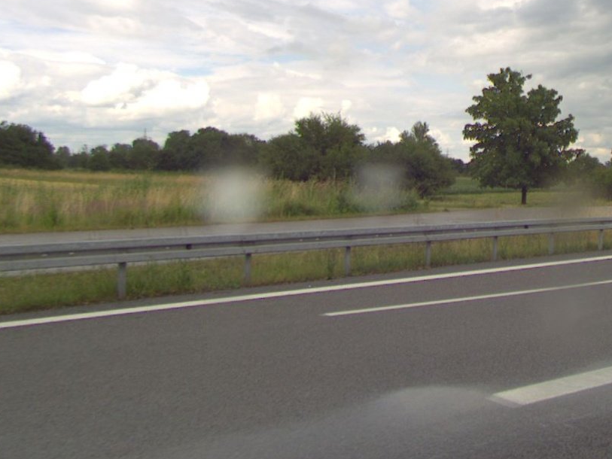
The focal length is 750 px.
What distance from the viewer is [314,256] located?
15043 mm

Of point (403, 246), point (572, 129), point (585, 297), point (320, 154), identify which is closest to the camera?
point (585, 297)

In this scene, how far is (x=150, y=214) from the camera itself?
2247cm

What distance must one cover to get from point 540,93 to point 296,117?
2154 centimetres

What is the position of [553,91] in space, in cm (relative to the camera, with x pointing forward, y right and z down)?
(5025, 1739, -931)

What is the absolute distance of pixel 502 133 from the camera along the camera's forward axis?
5062 cm

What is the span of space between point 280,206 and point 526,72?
32139mm

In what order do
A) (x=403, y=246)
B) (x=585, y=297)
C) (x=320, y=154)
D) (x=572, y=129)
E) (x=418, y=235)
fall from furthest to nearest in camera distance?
1. (x=320, y=154)
2. (x=572, y=129)
3. (x=403, y=246)
4. (x=418, y=235)
5. (x=585, y=297)

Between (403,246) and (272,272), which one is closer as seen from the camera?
(272,272)

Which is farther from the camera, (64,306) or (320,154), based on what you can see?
(320,154)

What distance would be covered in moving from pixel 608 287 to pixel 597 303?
5.27ft

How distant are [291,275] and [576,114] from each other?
137 feet

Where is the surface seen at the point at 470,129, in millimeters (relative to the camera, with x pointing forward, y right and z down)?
(51881, 11751, -6880)

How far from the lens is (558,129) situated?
49158 millimetres

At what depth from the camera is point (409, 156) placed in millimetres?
66277

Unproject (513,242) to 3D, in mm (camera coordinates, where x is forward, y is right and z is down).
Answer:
(16040, 4573, 298)

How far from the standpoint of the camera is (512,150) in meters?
48.4

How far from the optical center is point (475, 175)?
51.4 metres

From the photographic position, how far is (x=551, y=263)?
13457mm

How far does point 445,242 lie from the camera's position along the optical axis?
1766cm

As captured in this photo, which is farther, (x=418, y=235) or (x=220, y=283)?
(x=418, y=235)

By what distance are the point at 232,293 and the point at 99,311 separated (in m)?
1.84

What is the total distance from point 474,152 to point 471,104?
327cm
